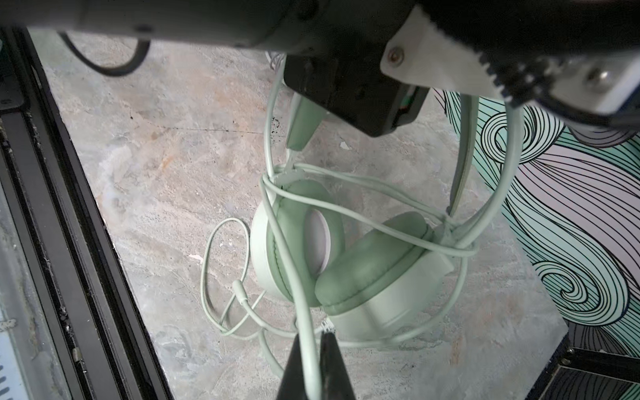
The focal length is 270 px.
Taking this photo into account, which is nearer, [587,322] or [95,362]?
[95,362]

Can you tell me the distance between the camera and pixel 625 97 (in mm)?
63

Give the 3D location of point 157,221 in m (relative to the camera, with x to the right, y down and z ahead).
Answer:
(-0.228, 0.028, 0.370)

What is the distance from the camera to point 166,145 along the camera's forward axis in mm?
401

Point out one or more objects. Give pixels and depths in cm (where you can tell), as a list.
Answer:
- headband (303, 125)
- plug (239, 290): 38.2 cm
- mint headset (358, 276)

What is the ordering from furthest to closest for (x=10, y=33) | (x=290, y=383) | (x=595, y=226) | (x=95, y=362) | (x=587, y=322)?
1. (x=587, y=322)
2. (x=595, y=226)
3. (x=10, y=33)
4. (x=95, y=362)
5. (x=290, y=383)

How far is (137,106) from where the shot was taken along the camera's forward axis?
40.0 centimetres

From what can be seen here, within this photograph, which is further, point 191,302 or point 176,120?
point 176,120

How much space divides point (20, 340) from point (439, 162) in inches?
28.10

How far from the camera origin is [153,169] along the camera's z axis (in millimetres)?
385

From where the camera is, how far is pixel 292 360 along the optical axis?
7.9 centimetres

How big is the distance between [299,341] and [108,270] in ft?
1.21

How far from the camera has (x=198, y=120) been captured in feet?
1.41

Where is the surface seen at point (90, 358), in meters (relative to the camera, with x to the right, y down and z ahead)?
(-0.267, 0.172, 0.308)

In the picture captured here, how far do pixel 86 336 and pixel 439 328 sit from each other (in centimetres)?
52.7

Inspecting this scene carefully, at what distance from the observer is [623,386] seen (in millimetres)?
534

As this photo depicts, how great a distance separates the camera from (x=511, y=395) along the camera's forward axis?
1.678 ft

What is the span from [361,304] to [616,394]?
0.71 m
